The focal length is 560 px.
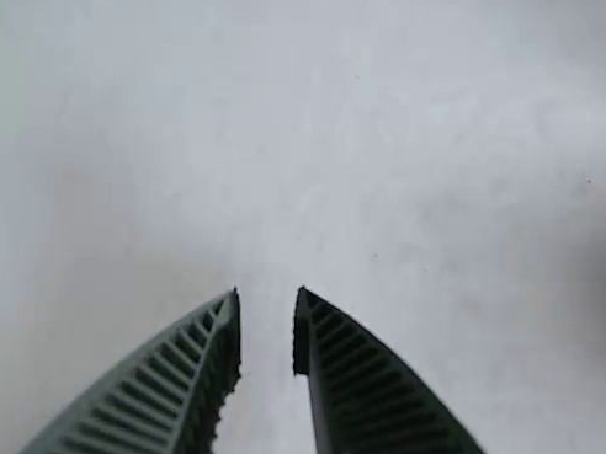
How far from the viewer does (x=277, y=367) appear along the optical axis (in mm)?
166

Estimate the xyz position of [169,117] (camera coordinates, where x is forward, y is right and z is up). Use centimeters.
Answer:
(19.1, -4.7, 3.8)

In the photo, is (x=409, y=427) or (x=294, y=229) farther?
(x=294, y=229)

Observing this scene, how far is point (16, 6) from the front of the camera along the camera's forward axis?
0.208m

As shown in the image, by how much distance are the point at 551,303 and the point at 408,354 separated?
0.144 ft

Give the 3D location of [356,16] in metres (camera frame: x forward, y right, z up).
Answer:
(0.201, 0.019, 0.076)

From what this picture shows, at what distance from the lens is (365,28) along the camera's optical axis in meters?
0.200

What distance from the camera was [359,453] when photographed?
0.085 m

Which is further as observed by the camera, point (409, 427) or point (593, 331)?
point (593, 331)

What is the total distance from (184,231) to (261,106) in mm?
51

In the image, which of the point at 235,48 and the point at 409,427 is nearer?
the point at 409,427

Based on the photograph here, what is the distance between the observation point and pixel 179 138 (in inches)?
7.43

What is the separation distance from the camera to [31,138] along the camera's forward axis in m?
0.191

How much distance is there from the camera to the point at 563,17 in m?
0.199

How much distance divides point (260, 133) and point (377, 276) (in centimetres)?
6.1

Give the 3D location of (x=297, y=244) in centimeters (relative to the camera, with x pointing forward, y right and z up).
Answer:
(17.7, -0.2, -0.5)

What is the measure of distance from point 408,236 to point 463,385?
4.5 centimetres

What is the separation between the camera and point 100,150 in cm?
18.9

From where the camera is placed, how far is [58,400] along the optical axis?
16.4cm

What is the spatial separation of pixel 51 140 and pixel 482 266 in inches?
5.86

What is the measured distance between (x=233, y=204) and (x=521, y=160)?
0.304 feet
